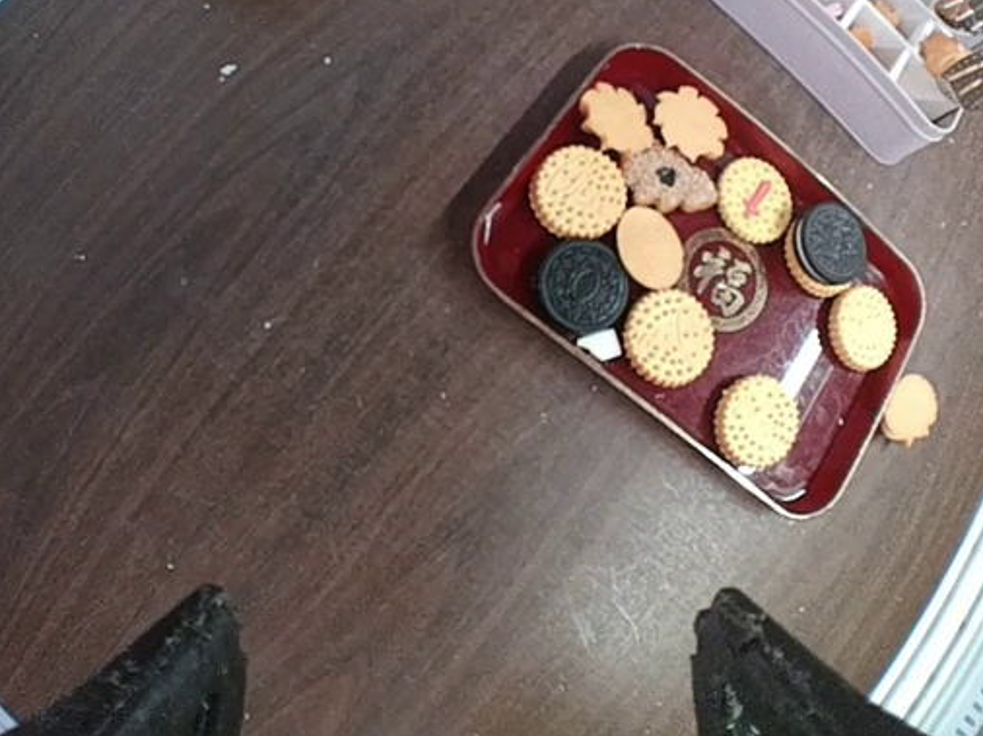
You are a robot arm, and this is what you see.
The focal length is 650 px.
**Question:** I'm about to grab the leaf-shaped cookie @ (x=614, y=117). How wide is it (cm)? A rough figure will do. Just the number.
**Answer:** 4

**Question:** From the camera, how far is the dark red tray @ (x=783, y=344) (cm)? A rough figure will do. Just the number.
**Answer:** 32

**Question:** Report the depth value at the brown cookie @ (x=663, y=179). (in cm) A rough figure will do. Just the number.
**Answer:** 32

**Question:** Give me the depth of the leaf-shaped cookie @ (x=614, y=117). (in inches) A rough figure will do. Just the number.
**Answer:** 13

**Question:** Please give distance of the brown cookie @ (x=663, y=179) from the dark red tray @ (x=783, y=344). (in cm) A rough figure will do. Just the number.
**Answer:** 11

